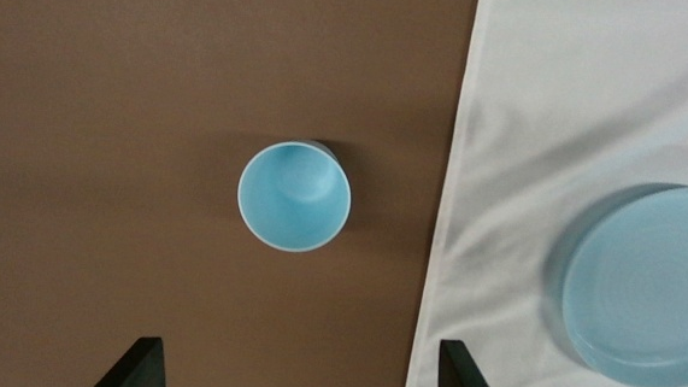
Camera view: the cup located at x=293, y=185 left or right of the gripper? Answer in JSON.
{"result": "left"}
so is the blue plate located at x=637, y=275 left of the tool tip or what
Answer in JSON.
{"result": false}
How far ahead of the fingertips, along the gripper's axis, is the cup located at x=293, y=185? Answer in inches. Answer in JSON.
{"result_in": 9.3}
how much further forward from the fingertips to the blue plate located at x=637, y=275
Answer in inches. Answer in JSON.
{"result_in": 9.3}
